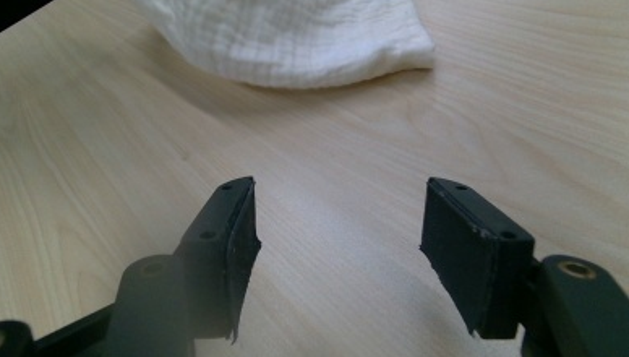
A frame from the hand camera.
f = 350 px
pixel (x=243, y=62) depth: 227 mm
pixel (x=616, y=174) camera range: 144 mm
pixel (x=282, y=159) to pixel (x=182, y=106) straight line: 97 mm
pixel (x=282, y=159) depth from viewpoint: 191 mm
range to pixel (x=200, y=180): 197 mm
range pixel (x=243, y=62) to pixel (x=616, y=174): 201 mm
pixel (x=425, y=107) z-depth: 188 mm
